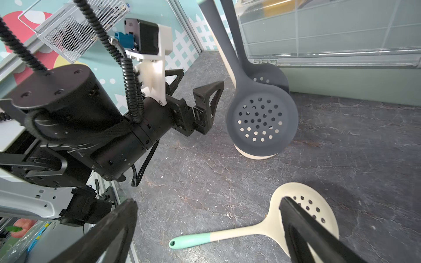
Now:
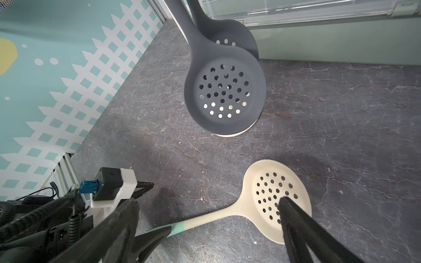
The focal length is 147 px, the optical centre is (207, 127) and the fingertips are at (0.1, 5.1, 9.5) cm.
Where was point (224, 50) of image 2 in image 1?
[263, 87]
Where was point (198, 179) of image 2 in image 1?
[225, 195]
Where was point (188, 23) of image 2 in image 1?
[235, 64]
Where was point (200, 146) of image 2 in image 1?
[229, 165]
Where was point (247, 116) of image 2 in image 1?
[279, 142]
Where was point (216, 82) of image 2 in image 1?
[254, 111]
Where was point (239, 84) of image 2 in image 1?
[273, 114]
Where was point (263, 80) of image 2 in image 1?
[295, 113]
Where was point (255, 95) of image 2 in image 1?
[287, 125]
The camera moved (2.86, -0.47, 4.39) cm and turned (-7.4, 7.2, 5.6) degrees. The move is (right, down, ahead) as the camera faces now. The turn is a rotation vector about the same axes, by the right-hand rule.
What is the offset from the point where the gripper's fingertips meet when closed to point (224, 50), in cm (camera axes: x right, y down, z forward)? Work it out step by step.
Match in image 1: (263, 87)
Lens distortion: small
Corrected for the turn = (263, 87) rotated by (7.4, -7.2, -5.6) degrees = (240, 63)
Shift in x = 240 - 224 = 16 px
Pixels from centre = 240 - 207 = 33 px
Depth = (focal length × move right - pixels from centre × move ahead) / shift = (147 × 2.86 - 33 × 4.39) / 16 = (420.42 - 144.87) / 16 = 275.55 / 16 = 17.2 cm
Right of the camera ≈ 2.0 cm
Down from the camera ≈ -8.3 cm
Offset = (right, down, depth) - fingertips = (2.0, -8.3, 17.2) - (0.1, 5.1, 9.5) = (1.9, -13.4, 7.7) cm
Would the fingertips close on that exact spot? no
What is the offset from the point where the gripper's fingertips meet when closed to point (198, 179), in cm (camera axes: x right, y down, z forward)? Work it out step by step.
Match in image 1: (225, 195)
Lens distortion: small
Corrected for the turn = (225, 195) rotated by (7.4, -7.2, -5.6) degrees = (211, 172)
Shift in x = 211 - 198 = 13 px
Pixels from centre = 211 - 207 = 4 px
Depth = (focal length × move right - pixels from centre × move ahead) / shift = (147 × 2.86 - 4 × 4.39) / 13 = (420.42 - 17.56) / 13 = 402.86 / 13 = 31.0 cm
Right of the camera ≈ -1.9 cm
Down from the camera ≈ 10.2 cm
Offset = (right, down, depth) - fingertips = (-1.9, 10.2, 31.0) - (0.1, 5.1, 9.5) = (-2.0, 5.1, 21.5) cm
Would the fingertips close on that exact spot? no
